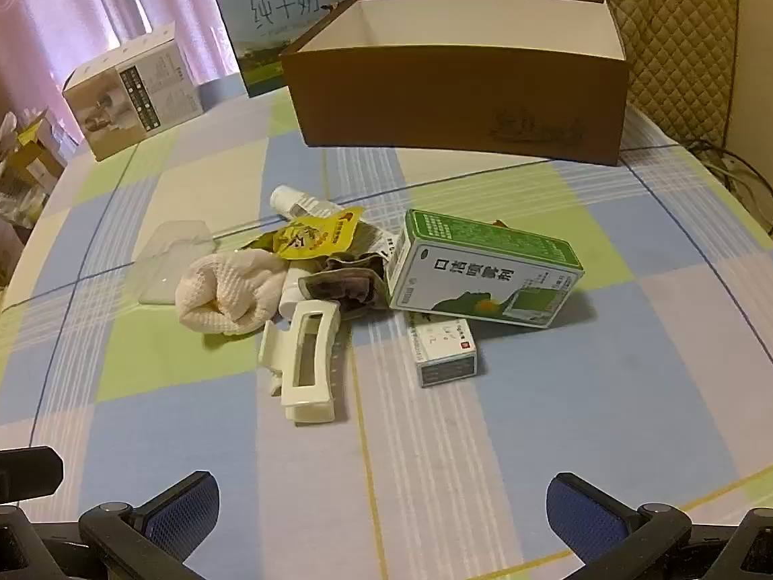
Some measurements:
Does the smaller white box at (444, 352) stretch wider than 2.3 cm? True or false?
true
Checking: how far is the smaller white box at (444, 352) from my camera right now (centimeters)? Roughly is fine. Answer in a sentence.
In this image, the depth of the smaller white box at (444, 352) is roughly 30 cm.
